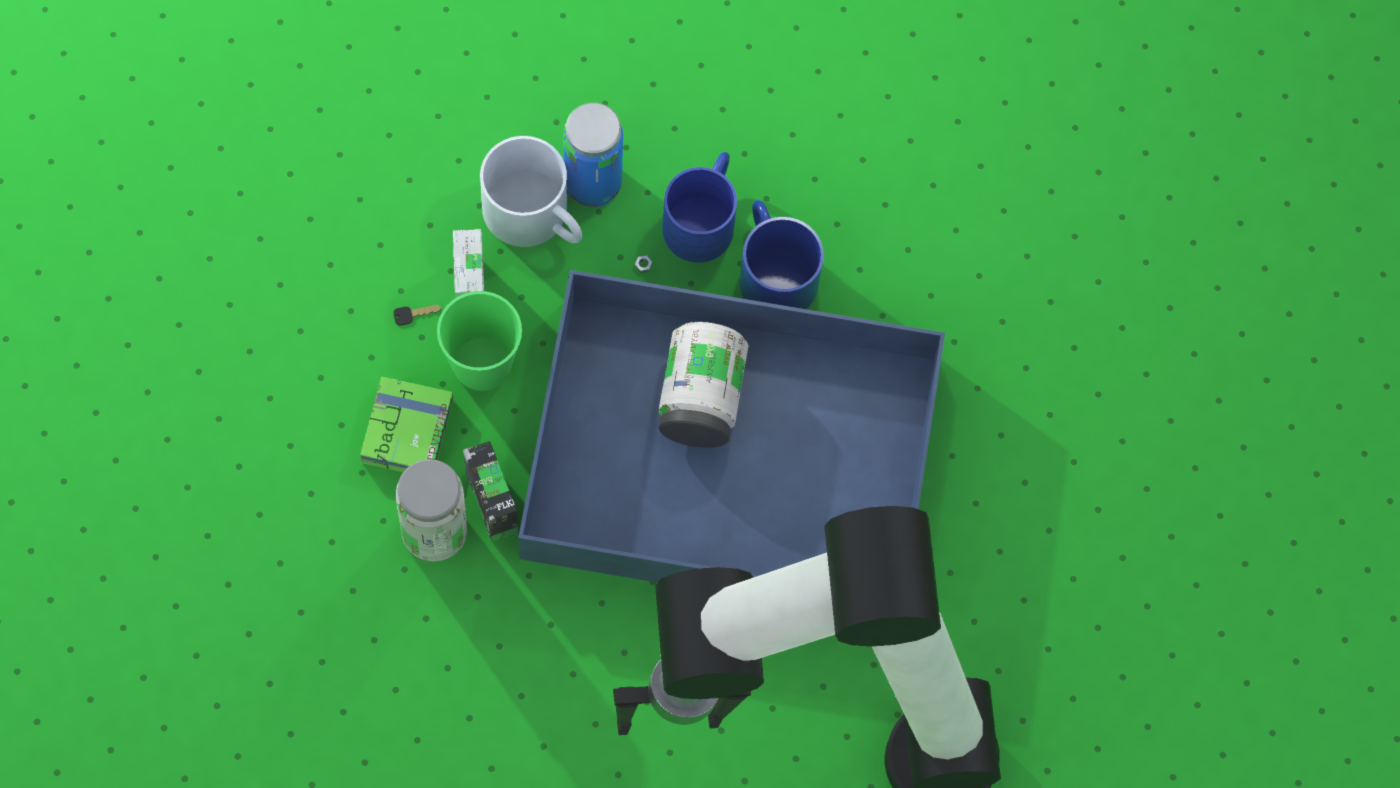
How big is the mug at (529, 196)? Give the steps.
Real size ≈ 11.6 cm
Edges: (524, 136), (534, 245)
Apparent size = √((534 - 524)² + (245 - 136)²) = 109 px
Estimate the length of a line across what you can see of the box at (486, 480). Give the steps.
Real size ≈ 10.0 cm
Edges: (474, 446), (507, 535)
Apparent size = √((507 - 474)² + (535 - 446)²) = 95 px
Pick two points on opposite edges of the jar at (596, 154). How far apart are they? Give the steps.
Real size ≈ 6.1 cm
Edges: (564, 154), (622, 154)
Apparent size = 622 - 564 = 58 px
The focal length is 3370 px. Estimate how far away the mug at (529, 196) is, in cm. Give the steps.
Depth = focal length × real size / apparent size = 3370 × 11.6 / 109 = 358.6 cm
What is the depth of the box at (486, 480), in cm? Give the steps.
Depth = focal length × real size / apparent size = 3370 × 10.0 / 95 = 354.7 cm
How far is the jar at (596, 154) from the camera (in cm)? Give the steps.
Depth = focal length × real size / apparent size = 3370 × 6.1 / 58 = 354.4 cm
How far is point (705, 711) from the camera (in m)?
3.09
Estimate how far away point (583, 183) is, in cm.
359.8
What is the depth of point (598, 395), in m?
3.58
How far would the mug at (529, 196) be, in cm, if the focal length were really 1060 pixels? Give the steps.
Depth = focal length × real size / apparent size = 1060 × 11.6 / 109 = 112.8 cm
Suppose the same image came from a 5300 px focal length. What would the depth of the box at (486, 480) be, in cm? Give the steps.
Depth = focal length × real size / apparent size = 5300 × 10.0 / 95 = 557.9 cm
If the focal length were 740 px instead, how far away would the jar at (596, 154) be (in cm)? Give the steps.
Depth = focal length × real size / apparent size = 740 × 6.1 / 58 = 77.8 cm
